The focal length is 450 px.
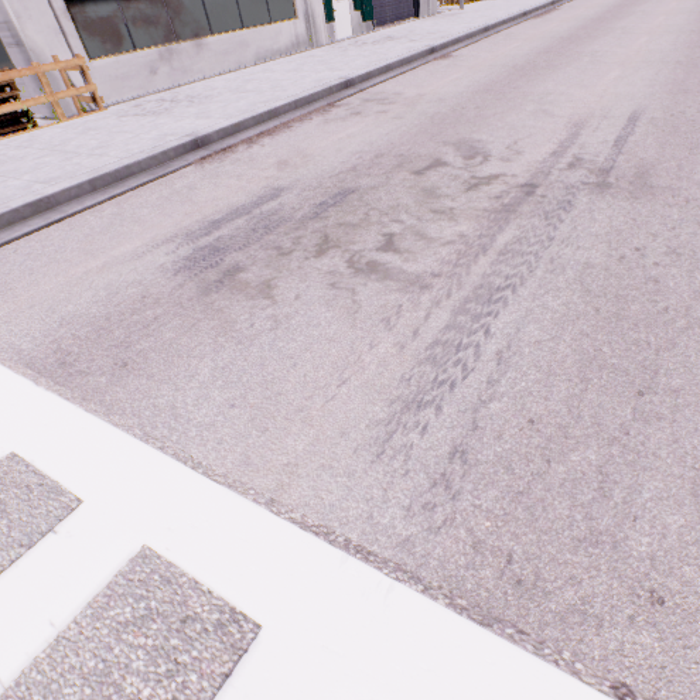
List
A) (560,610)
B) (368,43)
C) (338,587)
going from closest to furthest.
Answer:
(560,610)
(338,587)
(368,43)

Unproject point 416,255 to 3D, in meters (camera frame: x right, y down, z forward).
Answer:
(0.68, -0.95, 4.50)

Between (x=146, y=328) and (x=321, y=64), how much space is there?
13172 mm

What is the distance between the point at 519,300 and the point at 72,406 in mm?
3527

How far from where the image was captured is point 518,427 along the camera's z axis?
2679mm

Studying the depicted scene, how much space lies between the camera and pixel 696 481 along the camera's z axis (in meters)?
2.24

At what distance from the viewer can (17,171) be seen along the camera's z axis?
7.97 m

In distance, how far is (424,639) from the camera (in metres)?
1.90

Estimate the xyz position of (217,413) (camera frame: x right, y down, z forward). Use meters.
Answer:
(-0.90, 0.44, 3.16)

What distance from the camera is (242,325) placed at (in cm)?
395

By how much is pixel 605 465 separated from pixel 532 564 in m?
0.74

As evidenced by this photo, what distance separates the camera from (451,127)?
7.89m

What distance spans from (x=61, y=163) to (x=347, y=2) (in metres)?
17.7

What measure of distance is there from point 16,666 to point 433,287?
3.52m

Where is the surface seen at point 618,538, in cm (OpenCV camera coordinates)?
(130, 90, 209)

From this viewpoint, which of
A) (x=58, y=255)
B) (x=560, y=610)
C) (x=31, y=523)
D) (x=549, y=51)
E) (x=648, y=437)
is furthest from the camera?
(x=549, y=51)

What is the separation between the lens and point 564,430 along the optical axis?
2.61 m

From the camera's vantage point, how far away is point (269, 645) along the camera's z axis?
6.52 feet

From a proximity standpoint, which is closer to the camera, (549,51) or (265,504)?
(265,504)

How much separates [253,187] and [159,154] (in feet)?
7.78

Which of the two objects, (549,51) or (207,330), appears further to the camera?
(549,51)

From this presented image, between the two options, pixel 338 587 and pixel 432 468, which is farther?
pixel 432 468

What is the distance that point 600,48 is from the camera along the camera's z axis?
12281 millimetres
